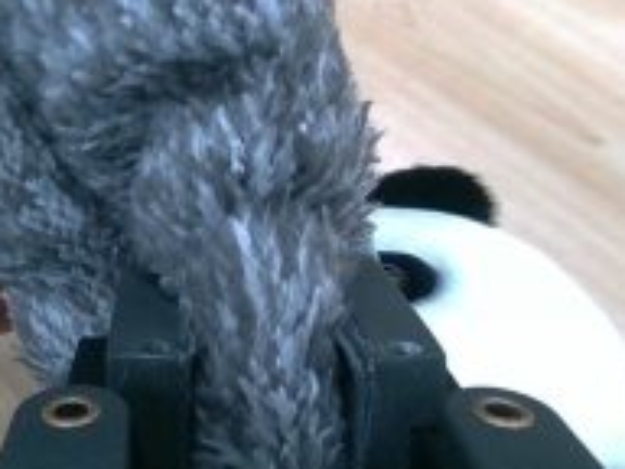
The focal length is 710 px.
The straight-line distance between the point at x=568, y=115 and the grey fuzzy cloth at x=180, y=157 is 244 millimetres.
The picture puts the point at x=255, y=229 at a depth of 79 millimetres.
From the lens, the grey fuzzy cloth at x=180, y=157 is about 78 millimetres away.
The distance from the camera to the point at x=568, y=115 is 292 millimetres.
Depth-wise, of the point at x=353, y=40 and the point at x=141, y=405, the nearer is the point at x=141, y=405.
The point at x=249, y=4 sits 74 millimetres from the camera.
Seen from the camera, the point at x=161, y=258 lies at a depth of 82 millimetres.
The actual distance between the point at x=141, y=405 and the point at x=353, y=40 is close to 272 millimetres.
